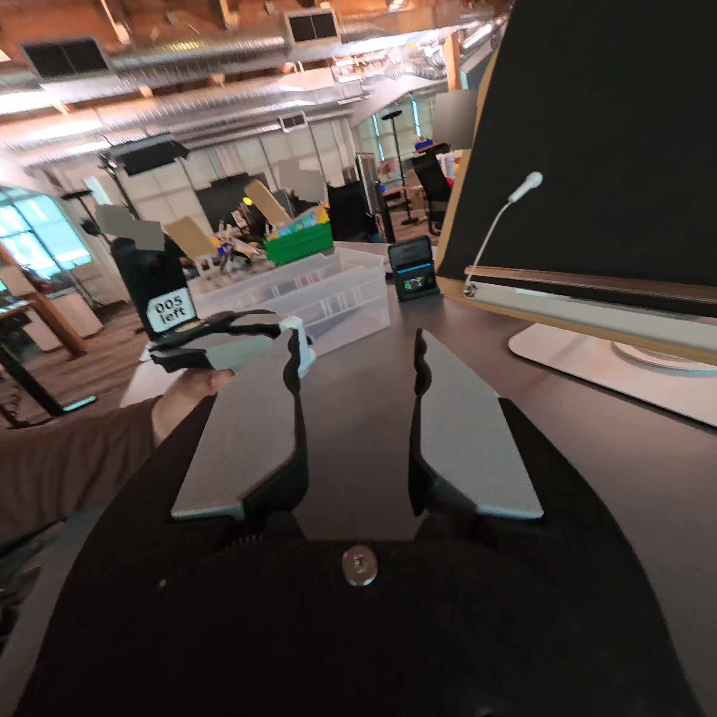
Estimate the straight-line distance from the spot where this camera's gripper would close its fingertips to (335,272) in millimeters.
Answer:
459

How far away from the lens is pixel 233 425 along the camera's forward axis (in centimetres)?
8.1

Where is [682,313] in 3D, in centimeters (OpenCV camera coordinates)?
(16.7, -2.3, 15.5)

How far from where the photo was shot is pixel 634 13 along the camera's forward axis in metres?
0.18

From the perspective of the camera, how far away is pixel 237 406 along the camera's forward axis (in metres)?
0.09

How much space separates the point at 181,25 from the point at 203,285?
4.60 m

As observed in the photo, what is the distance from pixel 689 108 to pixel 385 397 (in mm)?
273

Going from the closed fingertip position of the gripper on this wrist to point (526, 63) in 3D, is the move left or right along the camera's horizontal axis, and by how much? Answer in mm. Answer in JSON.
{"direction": "right", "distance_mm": 134}

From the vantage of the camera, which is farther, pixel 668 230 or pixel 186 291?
pixel 186 291

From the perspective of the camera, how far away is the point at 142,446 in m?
0.30

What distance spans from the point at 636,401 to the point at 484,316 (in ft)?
0.67

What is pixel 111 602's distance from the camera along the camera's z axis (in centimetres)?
4.9

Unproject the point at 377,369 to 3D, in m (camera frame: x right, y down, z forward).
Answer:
(0.023, 0.013, 0.363)

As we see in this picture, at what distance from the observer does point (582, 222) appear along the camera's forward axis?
0.649 ft

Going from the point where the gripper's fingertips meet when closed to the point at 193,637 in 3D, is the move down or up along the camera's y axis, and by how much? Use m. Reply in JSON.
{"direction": "down", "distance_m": 0.053}

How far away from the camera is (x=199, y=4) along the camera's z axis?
3.56 meters

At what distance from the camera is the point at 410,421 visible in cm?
27.2

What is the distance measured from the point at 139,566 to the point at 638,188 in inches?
10.68

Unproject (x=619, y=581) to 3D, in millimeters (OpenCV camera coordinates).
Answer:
(45, 38, 52)

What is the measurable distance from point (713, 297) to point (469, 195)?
0.19 meters

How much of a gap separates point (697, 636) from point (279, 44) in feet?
17.89

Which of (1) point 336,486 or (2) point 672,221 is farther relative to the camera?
(1) point 336,486

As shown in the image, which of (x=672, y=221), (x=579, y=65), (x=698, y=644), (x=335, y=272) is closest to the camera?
(x=698, y=644)

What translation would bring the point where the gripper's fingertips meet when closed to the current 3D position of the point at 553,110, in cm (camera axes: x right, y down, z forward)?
(14.2, -16.6, 6.6)

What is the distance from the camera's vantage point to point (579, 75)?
0.21 m

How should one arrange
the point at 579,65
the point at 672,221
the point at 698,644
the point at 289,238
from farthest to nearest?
the point at 289,238
the point at 579,65
the point at 672,221
the point at 698,644

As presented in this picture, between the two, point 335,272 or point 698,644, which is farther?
point 335,272
